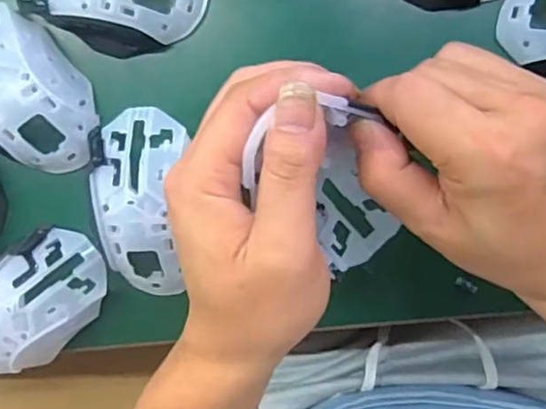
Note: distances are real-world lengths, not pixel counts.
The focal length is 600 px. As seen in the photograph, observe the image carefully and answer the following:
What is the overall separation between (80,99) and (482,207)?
26.4 centimetres

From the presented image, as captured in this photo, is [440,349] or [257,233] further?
[440,349]

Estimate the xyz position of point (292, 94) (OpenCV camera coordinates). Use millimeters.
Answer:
(8, -42, 225)

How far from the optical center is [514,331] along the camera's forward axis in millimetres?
440

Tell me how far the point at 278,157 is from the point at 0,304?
0.798ft

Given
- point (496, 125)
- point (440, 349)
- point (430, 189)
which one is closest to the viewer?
point (496, 125)

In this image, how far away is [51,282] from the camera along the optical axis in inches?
15.19

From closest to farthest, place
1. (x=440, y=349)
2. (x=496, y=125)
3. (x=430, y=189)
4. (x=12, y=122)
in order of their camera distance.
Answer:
(x=496, y=125) < (x=430, y=189) < (x=12, y=122) < (x=440, y=349)

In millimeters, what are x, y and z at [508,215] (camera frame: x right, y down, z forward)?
(95, 4, 234)

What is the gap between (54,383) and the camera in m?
0.540

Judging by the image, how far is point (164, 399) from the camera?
0.284 m

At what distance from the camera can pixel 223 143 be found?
0.785 feet

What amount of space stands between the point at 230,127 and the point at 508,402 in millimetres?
308

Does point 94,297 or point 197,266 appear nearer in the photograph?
point 197,266

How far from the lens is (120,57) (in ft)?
1.267

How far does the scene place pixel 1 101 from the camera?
37.1 centimetres

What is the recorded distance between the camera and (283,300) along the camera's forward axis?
0.232m

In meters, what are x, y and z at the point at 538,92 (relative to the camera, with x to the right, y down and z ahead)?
(0.108, -0.046, 0.235)

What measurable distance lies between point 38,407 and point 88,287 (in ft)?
0.673

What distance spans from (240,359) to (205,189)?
7.5cm

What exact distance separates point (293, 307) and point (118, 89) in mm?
223

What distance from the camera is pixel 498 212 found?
234 millimetres

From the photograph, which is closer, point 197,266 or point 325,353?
point 197,266
